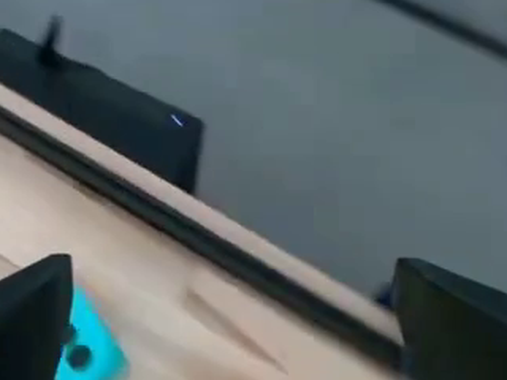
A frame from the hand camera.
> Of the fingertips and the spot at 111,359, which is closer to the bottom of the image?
the spot at 111,359
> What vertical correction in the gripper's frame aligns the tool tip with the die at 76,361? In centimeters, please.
down 17.6cm
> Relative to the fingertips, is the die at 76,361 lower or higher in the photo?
lower
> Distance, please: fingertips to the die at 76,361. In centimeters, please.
27.1cm
